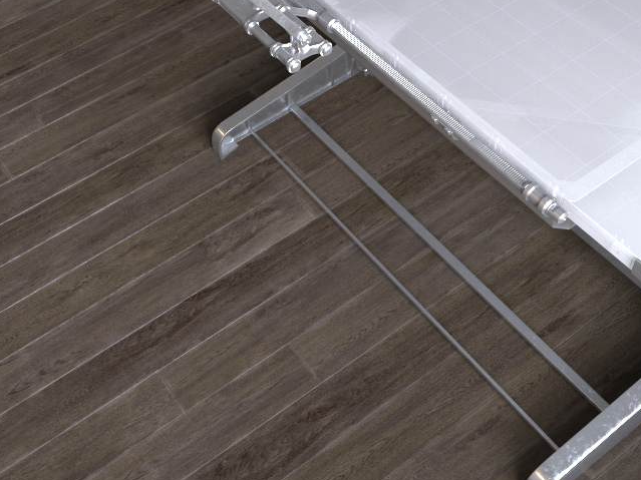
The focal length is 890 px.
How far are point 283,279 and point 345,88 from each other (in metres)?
0.57

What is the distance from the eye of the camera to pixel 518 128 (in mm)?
1011

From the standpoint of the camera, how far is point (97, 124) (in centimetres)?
217

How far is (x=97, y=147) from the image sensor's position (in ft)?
6.98

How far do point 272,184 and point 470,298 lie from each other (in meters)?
0.52

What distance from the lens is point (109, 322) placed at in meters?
1.84

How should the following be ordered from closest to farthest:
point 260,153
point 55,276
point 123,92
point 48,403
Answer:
point 48,403, point 55,276, point 260,153, point 123,92

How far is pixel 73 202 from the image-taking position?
6.67 ft

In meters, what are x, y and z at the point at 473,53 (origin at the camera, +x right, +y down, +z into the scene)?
(0.19, -0.23, 1.09)

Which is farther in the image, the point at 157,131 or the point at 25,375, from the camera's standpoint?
the point at 157,131

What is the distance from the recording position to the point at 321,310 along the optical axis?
1.81m

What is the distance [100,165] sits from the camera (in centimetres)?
209

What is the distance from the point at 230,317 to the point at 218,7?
0.99 metres

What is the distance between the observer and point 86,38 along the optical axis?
7.78 feet

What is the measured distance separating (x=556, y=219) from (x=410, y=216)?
97 centimetres

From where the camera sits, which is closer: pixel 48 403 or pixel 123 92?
pixel 48 403

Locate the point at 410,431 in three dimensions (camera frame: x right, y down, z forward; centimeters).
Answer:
(16, 35, 164)

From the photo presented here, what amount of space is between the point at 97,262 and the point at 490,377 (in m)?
0.86

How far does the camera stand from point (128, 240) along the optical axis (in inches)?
77.0

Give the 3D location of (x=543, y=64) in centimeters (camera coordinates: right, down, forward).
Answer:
(27, -21, 107)

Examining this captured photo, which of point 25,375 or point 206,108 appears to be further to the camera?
point 206,108

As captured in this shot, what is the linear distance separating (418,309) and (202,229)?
0.51 meters

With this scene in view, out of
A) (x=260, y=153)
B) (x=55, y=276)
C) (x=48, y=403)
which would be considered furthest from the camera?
(x=260, y=153)
